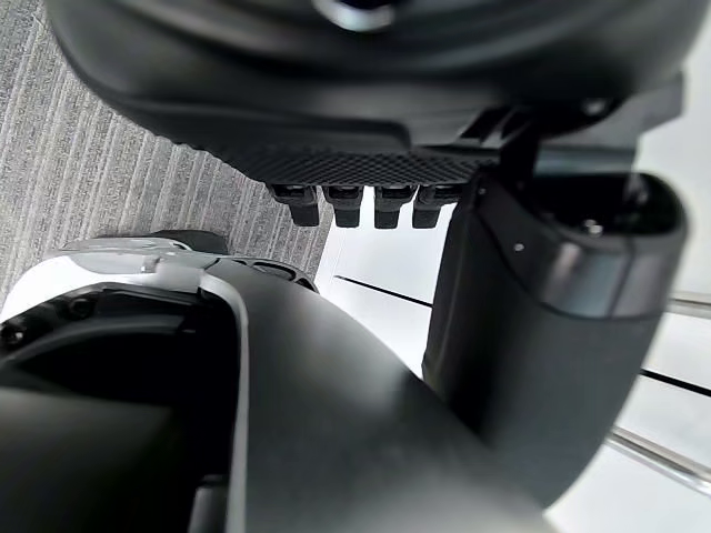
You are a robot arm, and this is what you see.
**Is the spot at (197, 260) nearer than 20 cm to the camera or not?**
Yes

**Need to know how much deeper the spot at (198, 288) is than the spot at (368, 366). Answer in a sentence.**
Along the optical axis, the spot at (198, 288) is offset behind the spot at (368, 366) by 3.7 cm.

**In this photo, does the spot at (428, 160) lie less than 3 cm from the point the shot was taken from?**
No

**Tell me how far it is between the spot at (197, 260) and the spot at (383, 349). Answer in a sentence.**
Measured point to point, the spot at (197, 260) and the spot at (383, 349) are 7.4 cm apart.

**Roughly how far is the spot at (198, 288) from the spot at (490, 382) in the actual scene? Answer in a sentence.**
The 3D distance between the spot at (198, 288) and the spot at (490, 382) comes to 8.3 cm.

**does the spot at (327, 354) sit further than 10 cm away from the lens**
No

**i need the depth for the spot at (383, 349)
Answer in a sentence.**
Measured from the camera, the spot at (383, 349) is 6.8 cm away.

